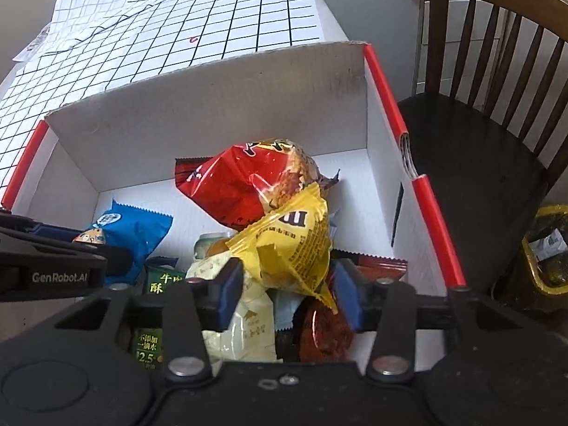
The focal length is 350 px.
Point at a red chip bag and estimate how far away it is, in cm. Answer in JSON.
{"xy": [247, 185], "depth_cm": 21.7}
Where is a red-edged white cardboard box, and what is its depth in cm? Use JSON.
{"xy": [204, 120], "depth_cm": 26.9}
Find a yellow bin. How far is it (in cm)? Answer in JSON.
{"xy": [558, 249], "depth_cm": 70.0}
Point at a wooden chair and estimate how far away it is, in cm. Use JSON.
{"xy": [476, 159], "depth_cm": 65.4}
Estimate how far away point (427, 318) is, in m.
0.08
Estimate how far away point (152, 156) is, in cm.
29.4
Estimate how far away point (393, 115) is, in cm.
17.6
